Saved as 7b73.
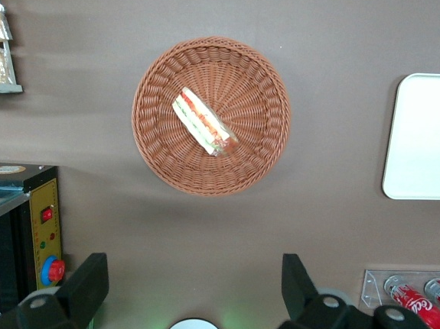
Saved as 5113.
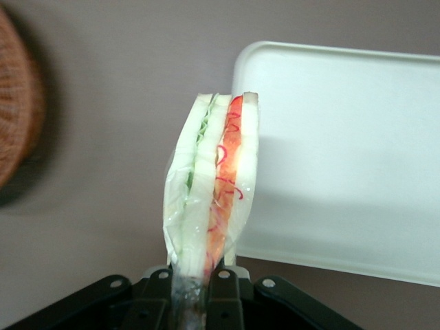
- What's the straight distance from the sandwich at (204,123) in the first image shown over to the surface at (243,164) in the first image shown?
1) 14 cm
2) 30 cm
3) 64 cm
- 1)
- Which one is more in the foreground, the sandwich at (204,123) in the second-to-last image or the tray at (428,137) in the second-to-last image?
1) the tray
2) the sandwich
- 2)
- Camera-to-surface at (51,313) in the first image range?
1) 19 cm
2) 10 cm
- 2)
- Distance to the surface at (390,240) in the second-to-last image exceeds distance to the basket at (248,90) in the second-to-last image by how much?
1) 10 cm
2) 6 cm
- 1)
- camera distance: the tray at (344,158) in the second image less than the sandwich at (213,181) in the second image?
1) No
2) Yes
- 1)
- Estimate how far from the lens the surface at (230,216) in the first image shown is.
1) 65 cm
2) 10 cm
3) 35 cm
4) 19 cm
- 1)
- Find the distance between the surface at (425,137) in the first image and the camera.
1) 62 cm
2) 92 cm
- 1)
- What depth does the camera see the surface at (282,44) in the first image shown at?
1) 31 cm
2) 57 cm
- 2)
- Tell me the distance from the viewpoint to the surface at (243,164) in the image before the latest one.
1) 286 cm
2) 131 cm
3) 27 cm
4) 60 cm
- 4)
